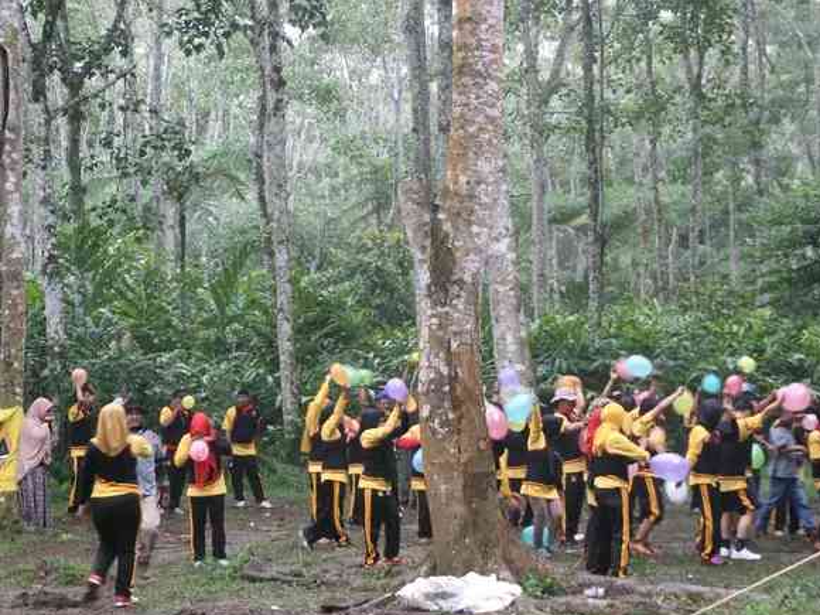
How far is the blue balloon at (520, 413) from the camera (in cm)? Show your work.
Opposite edges: (519, 392), (518, 430)
Physical size ≈ 34.1 cm
Size in pixels = √((519 − 518)² + (430 − 392)²) = 38 px
Focal length ≈ 1230 px
Distance = focal length × physical size ÷ size in pixels = 1230 × 34.1 ÷ 38 = 1103.8 cm
